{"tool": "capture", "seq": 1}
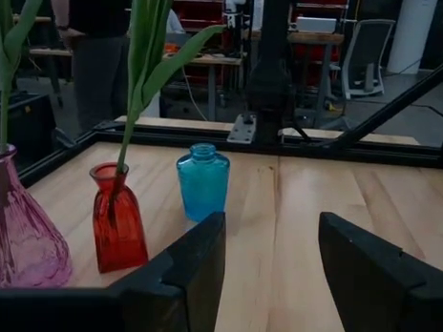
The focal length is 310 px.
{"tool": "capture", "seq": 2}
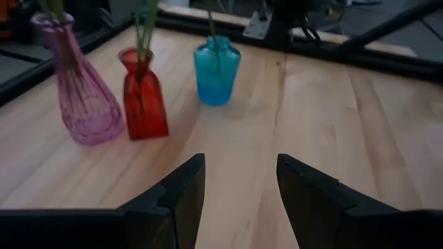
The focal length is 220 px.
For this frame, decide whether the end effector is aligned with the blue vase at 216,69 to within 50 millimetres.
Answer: yep
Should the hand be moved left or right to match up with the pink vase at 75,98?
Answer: left
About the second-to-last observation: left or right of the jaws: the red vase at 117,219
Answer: left
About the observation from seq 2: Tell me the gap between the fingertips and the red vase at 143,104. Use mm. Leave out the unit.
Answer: 197
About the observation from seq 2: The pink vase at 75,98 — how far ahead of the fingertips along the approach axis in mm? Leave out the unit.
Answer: 146
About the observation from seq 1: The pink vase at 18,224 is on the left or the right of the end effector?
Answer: left
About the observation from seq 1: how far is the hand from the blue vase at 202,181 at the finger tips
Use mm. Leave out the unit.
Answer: 290
